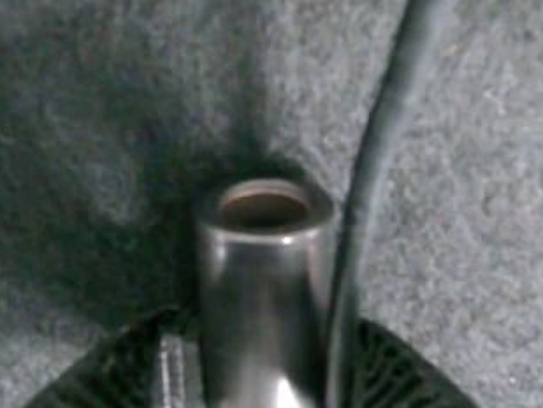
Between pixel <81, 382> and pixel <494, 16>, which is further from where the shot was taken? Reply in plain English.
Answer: Pixel <494, 16> is more distant.
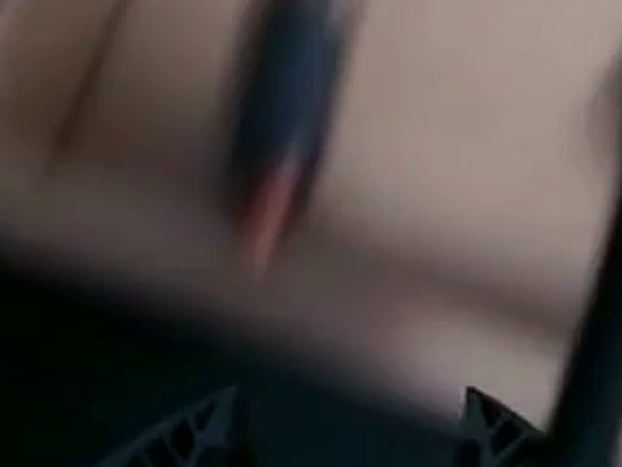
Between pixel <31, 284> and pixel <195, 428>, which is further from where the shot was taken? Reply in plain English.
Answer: Pixel <31, 284> is more distant.
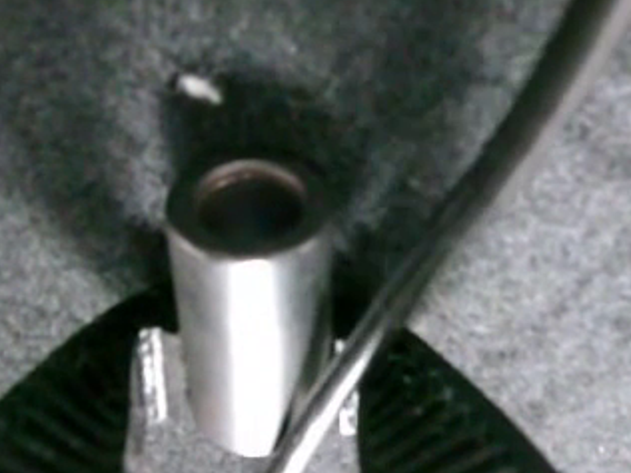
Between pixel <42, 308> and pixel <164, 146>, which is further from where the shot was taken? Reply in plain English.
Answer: Pixel <42, 308> is more distant.
